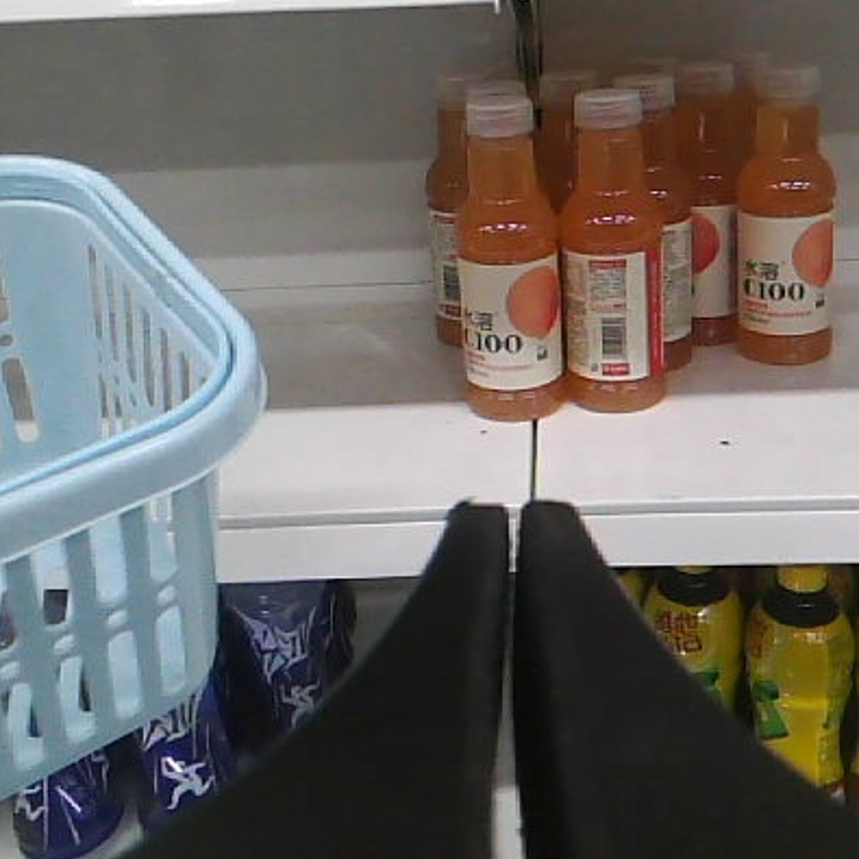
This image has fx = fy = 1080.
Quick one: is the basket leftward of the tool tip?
Yep
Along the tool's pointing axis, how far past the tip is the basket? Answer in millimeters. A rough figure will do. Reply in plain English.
The axial distance from the jaws to the basket is 315 mm.
